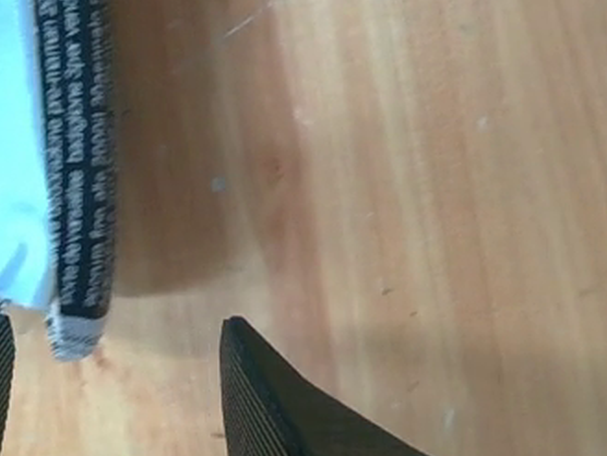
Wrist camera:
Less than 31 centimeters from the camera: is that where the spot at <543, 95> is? yes
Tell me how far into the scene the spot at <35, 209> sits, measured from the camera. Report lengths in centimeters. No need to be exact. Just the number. 19
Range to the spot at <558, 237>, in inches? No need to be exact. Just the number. 7
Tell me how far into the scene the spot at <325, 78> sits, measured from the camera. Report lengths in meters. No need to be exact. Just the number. 0.18
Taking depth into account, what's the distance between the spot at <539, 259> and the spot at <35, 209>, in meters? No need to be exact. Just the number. 0.12
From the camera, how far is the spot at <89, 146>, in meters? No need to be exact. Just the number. 0.15
